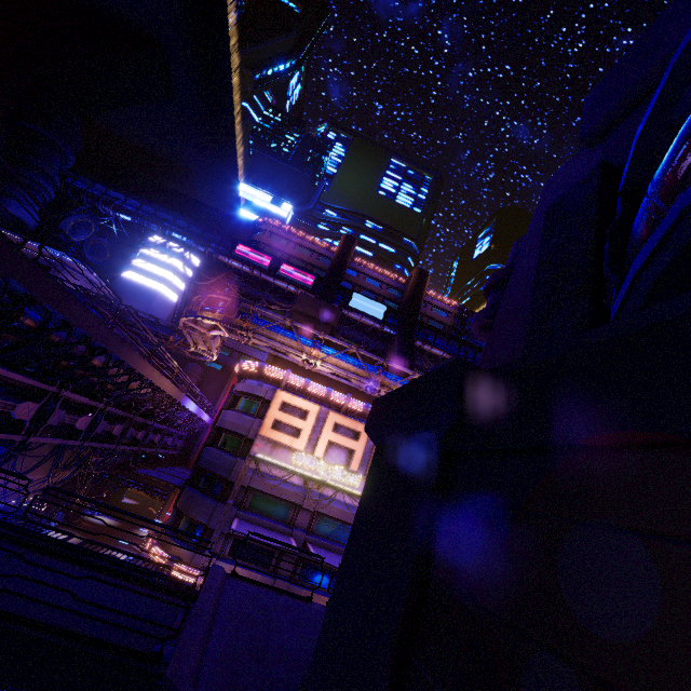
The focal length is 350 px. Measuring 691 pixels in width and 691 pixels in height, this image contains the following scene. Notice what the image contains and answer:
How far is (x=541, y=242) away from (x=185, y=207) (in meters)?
75.8

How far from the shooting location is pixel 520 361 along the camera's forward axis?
384 cm

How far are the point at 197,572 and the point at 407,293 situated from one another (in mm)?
52323

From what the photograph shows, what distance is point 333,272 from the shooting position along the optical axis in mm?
59500

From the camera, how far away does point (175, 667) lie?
5.24 m

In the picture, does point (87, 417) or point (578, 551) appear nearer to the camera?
point (578, 551)

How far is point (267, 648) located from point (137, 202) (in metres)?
65.5

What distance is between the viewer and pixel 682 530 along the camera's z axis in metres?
1.99

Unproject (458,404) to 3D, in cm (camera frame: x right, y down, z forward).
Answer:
(148, 77, 454)

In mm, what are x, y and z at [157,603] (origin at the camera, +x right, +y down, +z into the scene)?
(-4678, 6393, 8578)

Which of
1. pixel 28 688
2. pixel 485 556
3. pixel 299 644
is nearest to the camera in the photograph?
pixel 485 556

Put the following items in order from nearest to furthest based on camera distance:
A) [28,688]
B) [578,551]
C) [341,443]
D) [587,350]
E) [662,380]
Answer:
[662,380]
[578,551]
[587,350]
[28,688]
[341,443]

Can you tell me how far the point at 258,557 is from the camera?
76.8 ft

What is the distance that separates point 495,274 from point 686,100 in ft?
16.8

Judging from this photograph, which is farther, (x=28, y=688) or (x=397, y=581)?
(x=28, y=688)

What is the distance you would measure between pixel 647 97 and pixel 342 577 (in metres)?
11.2

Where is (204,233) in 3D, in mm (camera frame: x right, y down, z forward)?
(-23602, -18719, 57875)

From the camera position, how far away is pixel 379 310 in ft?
196

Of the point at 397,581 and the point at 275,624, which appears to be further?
the point at 275,624

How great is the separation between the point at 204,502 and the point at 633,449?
2577 cm

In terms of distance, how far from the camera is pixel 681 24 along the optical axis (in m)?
6.48

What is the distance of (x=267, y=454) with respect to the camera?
78.3 feet

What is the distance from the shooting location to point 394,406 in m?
6.49
